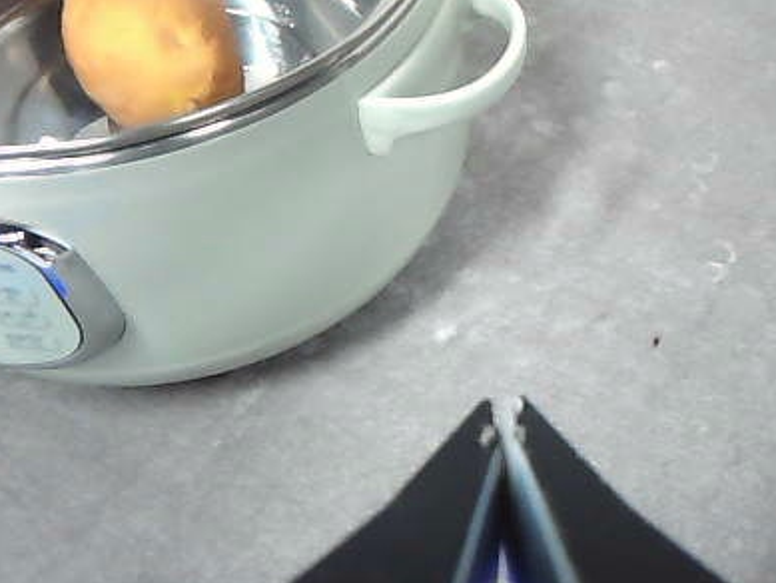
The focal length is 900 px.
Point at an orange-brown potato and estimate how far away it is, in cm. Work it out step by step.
Location: (150, 40)
Edges: (67, 52), (222, 0)
Size in the image = √((222 - 67)² + (52 - 0)²) = 163 px
True size ≈ 5.9 cm
Distance from the camera = focal length × true size / size in the image = 900 × 5.9 / 163 = 32.6 cm
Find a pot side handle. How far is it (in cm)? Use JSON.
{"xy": [389, 120], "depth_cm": 28.0}
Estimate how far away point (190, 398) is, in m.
0.349
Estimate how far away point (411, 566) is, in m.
0.083
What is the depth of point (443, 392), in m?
0.352
